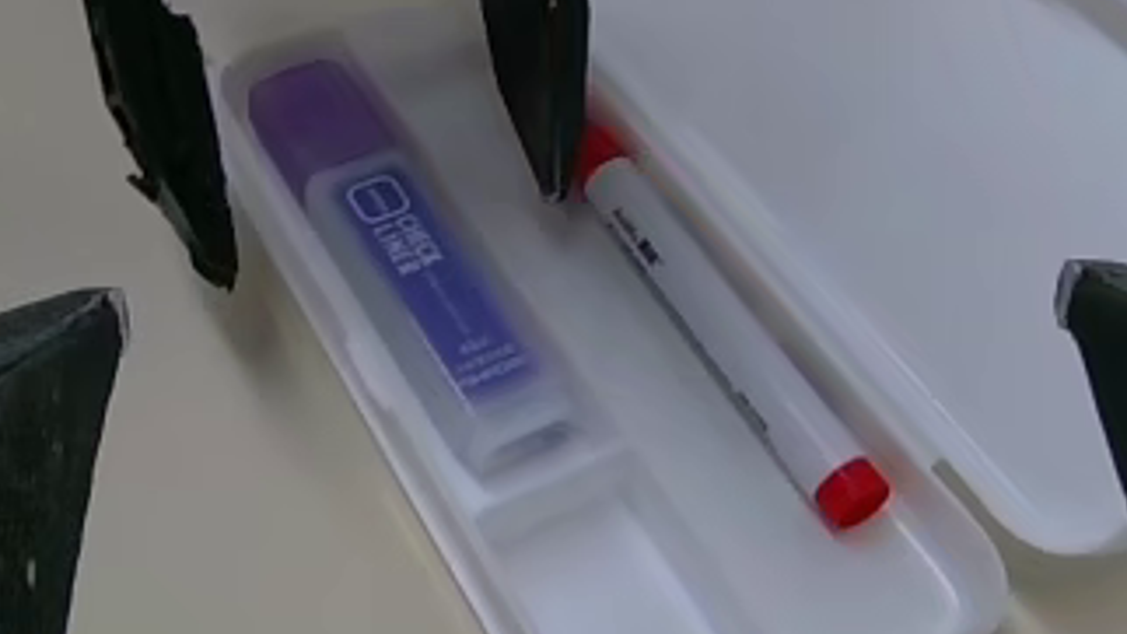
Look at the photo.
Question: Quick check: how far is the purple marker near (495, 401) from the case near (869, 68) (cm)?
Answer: About 10.9 cm apart.

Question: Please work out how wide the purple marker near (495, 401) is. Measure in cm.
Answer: Best guess: 2.4 cm.

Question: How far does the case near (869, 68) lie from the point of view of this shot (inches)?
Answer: It's 11.7 in away.

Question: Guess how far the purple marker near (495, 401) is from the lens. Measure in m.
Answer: Looks like 0.273 m.

